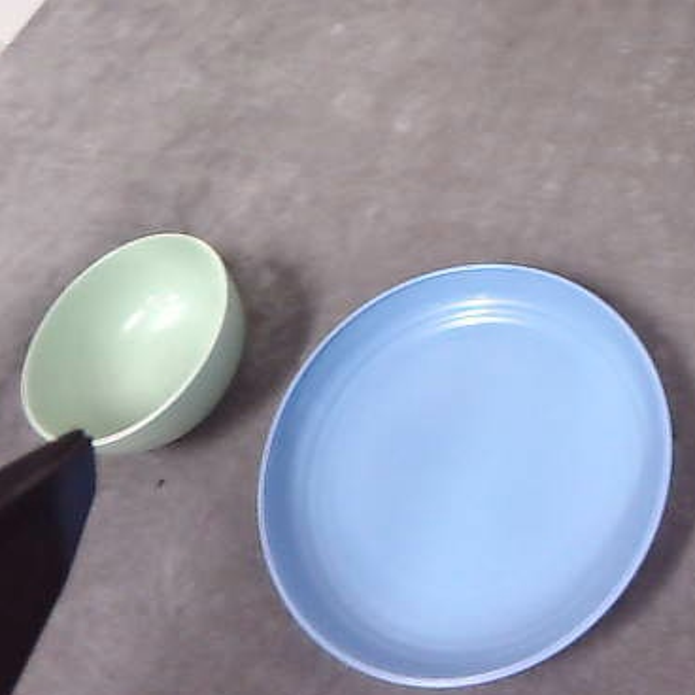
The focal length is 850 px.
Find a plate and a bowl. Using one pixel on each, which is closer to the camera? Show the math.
Plate: at (467, 473), depth ≈ 40.5 cm
Bowl: at (136, 340), depth ≈ 55.3 cm
Compare the depths: 40.5 < 55.3
Answer: plate
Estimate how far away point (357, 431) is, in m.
0.440
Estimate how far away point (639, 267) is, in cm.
44.0
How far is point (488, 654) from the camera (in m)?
0.347
